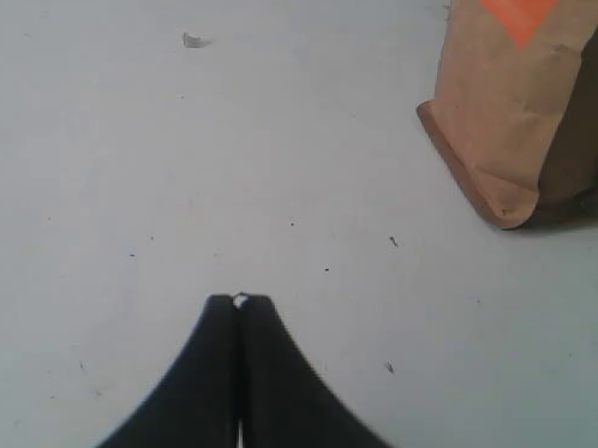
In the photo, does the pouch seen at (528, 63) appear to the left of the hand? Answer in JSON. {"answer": false}
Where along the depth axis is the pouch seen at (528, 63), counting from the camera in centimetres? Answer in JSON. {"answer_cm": 27.2}
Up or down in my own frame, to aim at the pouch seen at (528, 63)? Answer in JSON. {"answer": "up"}
